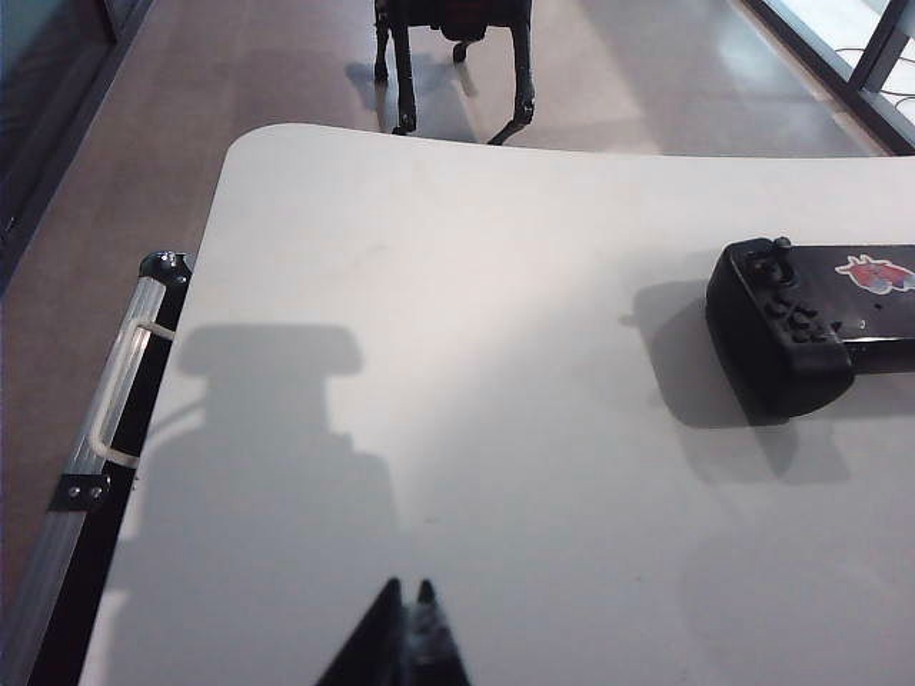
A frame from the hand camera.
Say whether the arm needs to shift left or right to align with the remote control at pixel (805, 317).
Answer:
right
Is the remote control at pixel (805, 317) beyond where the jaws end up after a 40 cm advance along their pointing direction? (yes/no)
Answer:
no
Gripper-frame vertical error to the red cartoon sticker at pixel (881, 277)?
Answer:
down 7.1 cm
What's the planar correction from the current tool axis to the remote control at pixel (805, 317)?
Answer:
right 17.8 cm, down 7.0 cm
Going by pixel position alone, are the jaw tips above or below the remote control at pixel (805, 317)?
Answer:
below
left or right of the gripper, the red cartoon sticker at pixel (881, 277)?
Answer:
right
